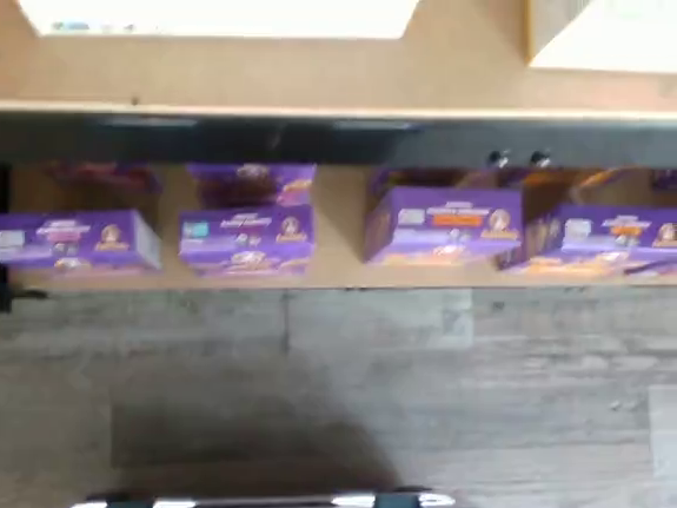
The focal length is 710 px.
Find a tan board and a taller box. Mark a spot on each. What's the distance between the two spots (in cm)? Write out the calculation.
Tan board: at (458, 64), depth ≈ 28.7 cm
Taller box: at (186, 18), depth ≈ 26.5 cm
Gap in the image plane ≈ 10.6 cm
Depth gap = 28.7 − 26.5 = 2.2 cm
Distance = √(gap in the image plane² + depth gap²) = √(10.6² + 2.2²) = 10.8 cm
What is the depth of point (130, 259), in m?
0.767
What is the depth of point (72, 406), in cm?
98.0
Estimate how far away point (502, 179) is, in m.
0.923
